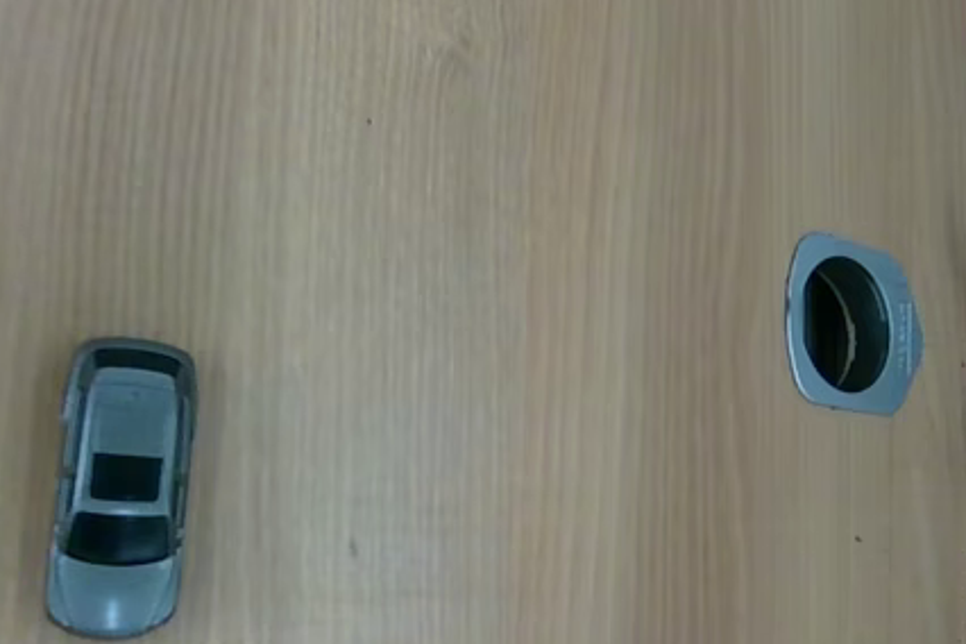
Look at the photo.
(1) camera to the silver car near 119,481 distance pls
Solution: Close to 0.191m.
